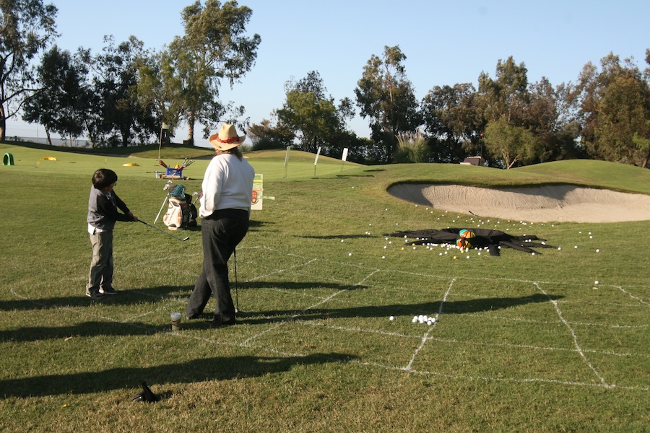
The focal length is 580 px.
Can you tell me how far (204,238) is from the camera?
7.00 meters

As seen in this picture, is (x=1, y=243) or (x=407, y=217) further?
(x=407, y=217)

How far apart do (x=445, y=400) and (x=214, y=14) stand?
6558cm

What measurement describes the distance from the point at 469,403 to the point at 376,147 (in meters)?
63.8

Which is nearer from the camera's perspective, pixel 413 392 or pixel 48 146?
pixel 413 392

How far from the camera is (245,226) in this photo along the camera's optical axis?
7.02 meters

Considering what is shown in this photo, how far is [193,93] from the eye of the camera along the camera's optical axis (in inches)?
2288

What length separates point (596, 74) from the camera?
6825 centimetres

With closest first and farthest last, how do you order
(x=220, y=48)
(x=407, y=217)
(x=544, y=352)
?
(x=544, y=352) < (x=407, y=217) < (x=220, y=48)

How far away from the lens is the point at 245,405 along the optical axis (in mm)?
4918

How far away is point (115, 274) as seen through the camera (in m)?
9.63

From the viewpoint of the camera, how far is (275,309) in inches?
309

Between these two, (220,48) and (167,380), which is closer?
(167,380)

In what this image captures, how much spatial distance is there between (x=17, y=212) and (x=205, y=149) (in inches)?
1655

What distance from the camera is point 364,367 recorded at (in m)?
5.83

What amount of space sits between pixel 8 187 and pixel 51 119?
51.0 meters

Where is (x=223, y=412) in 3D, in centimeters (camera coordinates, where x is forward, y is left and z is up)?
(479, 84, -162)

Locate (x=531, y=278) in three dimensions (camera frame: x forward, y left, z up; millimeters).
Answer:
(10258, -3656, -1104)

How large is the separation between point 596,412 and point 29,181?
19537mm

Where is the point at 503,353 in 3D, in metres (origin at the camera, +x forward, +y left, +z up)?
(6.34, -1.95, -1.50)

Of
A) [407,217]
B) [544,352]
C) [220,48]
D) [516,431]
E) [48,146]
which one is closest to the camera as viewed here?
[516,431]

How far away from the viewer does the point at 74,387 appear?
5.21m

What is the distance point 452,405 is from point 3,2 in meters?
67.1
